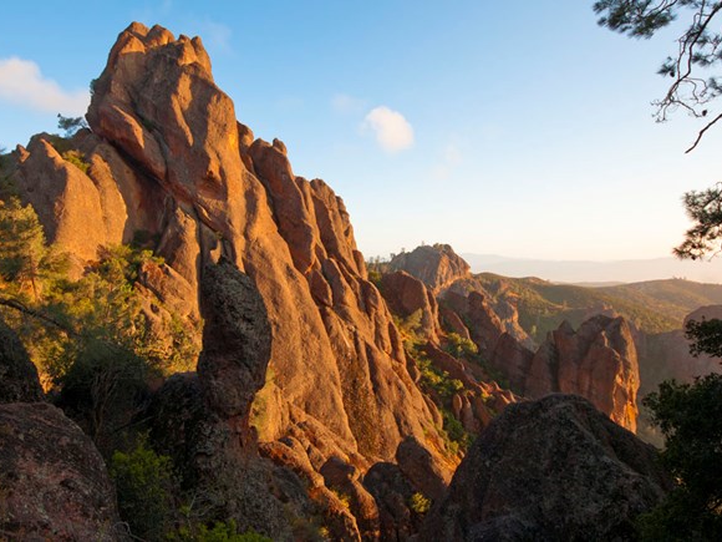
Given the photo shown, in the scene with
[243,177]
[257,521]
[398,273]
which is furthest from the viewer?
[398,273]

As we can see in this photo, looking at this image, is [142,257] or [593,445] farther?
[142,257]

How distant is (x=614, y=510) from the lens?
12.8m

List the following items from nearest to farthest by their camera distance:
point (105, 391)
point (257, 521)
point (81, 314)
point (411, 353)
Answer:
point (257, 521), point (105, 391), point (81, 314), point (411, 353)

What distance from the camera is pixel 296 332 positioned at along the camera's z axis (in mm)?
40165

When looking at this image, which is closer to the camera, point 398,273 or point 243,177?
point 243,177

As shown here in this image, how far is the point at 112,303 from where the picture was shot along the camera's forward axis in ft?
83.0

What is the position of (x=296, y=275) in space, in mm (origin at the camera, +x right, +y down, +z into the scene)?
(-5860, 460, 43811)

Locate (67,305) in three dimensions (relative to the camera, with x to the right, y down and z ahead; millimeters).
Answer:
(-14617, 1741, 23692)

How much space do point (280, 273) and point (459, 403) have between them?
24.3m

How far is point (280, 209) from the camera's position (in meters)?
48.0

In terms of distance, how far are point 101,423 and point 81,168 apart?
3004 centimetres

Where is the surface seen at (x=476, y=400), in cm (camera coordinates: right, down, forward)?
(1269, 1430, 5356)

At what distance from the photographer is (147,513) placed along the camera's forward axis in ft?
34.8

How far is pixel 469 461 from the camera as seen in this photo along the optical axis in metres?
17.5

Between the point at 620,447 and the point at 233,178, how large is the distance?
36820 millimetres

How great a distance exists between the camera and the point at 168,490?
38.7ft

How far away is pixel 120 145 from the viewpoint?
4155cm

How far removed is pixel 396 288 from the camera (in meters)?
66.3

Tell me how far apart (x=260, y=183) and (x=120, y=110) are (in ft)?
43.8

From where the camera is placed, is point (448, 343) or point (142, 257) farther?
point (448, 343)

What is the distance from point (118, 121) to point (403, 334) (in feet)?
126

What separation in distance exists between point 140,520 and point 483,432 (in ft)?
39.3
